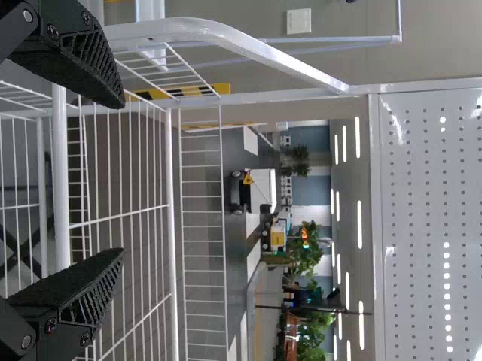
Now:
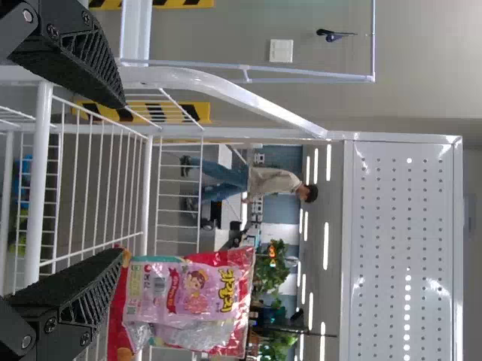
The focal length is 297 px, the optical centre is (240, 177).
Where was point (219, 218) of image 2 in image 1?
[249, 202]
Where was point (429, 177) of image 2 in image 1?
[466, 126]
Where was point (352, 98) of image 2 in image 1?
[377, 63]
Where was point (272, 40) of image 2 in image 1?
[289, 11]
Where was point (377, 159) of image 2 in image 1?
[406, 111]
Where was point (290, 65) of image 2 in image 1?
[309, 34]
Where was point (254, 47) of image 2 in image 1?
[270, 20]
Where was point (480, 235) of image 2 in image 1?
out of view
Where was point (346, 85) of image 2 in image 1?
[371, 50]
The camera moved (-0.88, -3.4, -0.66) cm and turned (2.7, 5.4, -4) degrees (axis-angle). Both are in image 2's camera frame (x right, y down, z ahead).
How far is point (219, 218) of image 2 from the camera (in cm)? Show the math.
Match in image 1: (249, 202)
Lens distortion: small
Corrected for the turn = (249, 202) rotated by (-2.7, -5.4, 4) degrees = (219, 216)
Parallax in y = 216 − 218 = -2 px, too small to triangulate
Depth by eye ≈ 482.3 cm
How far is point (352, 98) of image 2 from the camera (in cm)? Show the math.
Match in image 1: (377, 63)
Lens distortion: small
Corrected for the turn = (377, 63) rotated by (-2.7, -5.4, 4) degrees = (349, 91)
Parallax in y = 91 − 98 = -7 px, too small to triangulate
Depth by eye ≈ 148.4 cm
